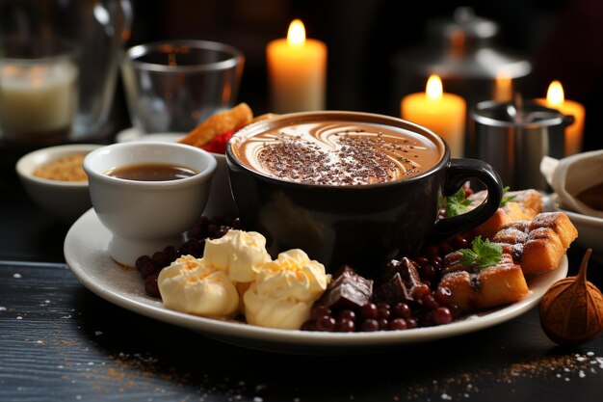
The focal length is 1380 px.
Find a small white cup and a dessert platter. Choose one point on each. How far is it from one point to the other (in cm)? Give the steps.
Small white cup: at (147, 200), depth ≈ 77.7 cm
Dessert platter: at (318, 289), depth ≈ 70.8 cm
Offset across the image ≈ 10.6 cm
Depth offset = 77.7 - 70.8 = 6.9 cm
Straight-line distance = √(offset across the image² + depth offset²) = √(10.6² + 6.9²) = 12.6 cm
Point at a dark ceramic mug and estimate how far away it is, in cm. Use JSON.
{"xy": [355, 207], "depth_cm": 72.8}
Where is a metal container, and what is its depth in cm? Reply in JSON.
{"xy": [460, 63], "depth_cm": 137.7}
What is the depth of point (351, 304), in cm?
70.5
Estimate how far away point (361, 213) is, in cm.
73.1
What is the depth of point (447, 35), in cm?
138.2
